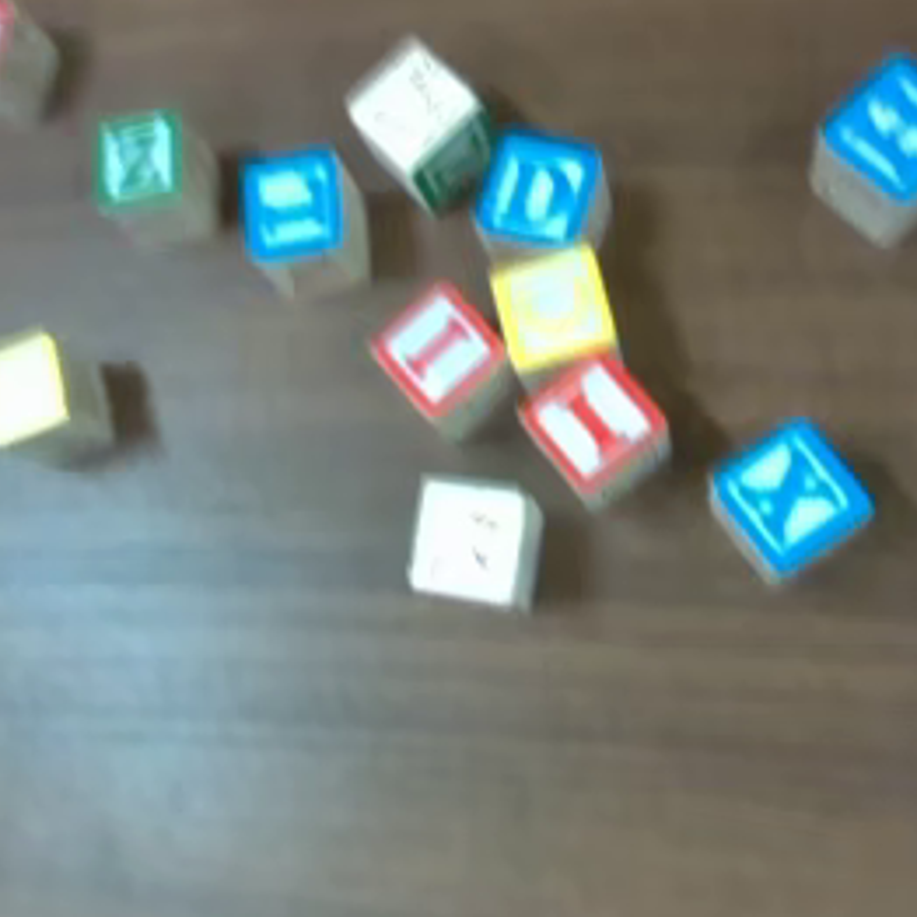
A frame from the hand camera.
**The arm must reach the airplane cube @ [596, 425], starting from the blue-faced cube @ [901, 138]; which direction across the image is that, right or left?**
left

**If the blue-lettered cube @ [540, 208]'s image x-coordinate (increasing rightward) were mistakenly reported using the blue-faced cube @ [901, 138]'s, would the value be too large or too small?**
too large

